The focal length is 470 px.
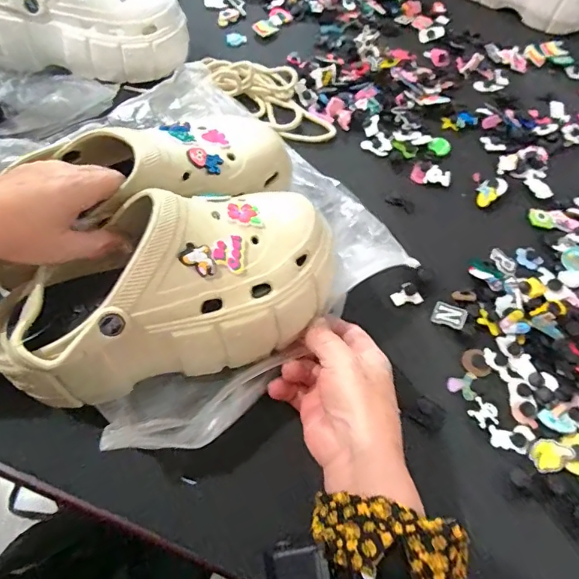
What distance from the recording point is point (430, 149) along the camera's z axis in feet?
1.720

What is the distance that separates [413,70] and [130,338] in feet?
1.633

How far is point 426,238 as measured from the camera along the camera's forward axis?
46.7cm

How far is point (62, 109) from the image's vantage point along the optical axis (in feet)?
1.715

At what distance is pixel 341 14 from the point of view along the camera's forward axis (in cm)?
64.7

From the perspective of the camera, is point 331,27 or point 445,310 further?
point 331,27

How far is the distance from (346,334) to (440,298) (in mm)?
113

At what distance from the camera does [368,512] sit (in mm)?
264

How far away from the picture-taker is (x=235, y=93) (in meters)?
0.547

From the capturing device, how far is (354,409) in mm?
296

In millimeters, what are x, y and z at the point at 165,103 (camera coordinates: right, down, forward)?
(-138, -207, 510)

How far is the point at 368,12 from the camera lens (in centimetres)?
66.1

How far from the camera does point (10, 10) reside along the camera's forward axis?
50.6 cm

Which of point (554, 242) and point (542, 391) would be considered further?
point (554, 242)

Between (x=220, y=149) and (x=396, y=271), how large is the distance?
0.636 feet

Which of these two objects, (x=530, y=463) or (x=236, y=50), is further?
(x=236, y=50)

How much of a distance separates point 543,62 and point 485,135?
19.6 centimetres

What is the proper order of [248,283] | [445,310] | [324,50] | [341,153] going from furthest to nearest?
[324,50]
[341,153]
[445,310]
[248,283]

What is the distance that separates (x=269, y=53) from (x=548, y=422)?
0.550m

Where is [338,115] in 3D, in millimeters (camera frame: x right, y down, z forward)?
(58, -204, 543)

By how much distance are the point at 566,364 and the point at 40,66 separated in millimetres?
642

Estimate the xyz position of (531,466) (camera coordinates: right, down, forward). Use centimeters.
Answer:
(18.1, 13.2, 36.4)

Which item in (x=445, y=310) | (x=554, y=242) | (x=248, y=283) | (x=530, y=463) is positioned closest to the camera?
(x=248, y=283)
